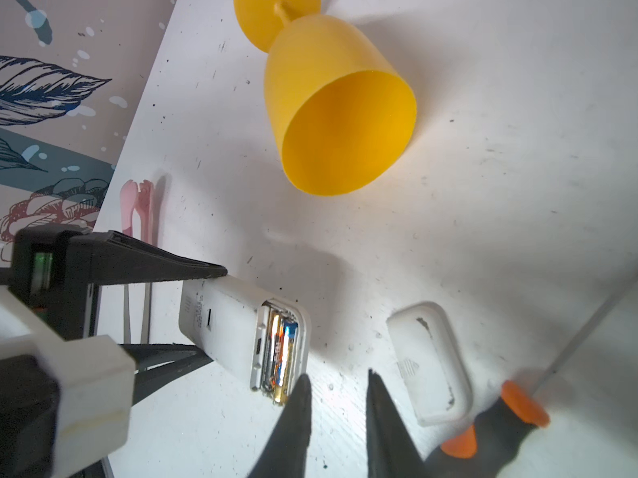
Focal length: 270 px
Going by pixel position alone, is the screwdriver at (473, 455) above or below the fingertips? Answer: Below.
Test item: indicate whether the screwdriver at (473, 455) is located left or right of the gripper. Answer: Right.
